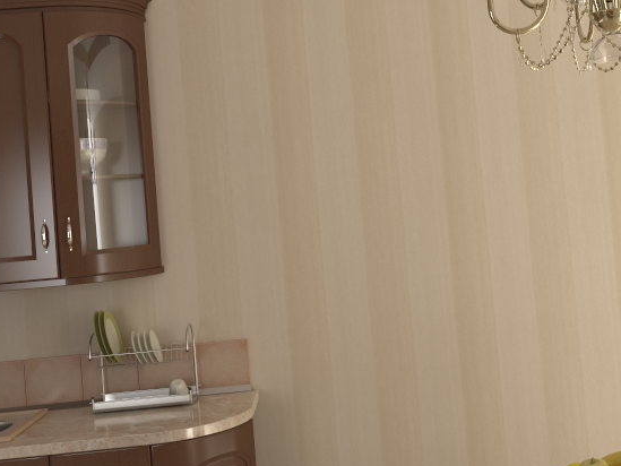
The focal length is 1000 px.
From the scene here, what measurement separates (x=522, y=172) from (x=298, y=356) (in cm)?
108

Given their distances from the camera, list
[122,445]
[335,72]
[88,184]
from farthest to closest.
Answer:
[335,72] > [88,184] > [122,445]

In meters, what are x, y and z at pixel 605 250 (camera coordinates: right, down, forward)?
(1.12, 0.07, 3.75)

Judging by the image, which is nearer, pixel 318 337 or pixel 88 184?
pixel 88 184

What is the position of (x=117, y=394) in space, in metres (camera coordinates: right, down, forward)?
(-0.69, 0.58, 3.73)

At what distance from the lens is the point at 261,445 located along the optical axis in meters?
3.78

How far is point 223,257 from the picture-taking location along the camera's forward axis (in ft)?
12.3

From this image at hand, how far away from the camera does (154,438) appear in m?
3.17

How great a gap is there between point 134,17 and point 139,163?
0.53 m

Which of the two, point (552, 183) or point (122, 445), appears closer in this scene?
point (122, 445)

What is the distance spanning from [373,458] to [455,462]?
0.30 metres

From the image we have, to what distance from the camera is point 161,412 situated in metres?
3.50

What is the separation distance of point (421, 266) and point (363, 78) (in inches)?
29.0

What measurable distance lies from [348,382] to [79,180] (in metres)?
1.22

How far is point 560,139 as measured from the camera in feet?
12.3

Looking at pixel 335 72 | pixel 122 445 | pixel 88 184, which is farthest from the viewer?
pixel 335 72

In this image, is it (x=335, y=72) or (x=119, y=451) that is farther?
(x=335, y=72)

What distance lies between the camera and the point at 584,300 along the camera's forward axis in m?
3.76

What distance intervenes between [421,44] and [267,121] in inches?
25.6

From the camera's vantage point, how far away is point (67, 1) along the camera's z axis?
11.3ft

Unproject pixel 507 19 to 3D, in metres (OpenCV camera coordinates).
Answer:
(0.75, -0.81, 3.73)

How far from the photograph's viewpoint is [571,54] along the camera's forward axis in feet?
12.3

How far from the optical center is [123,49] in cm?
358
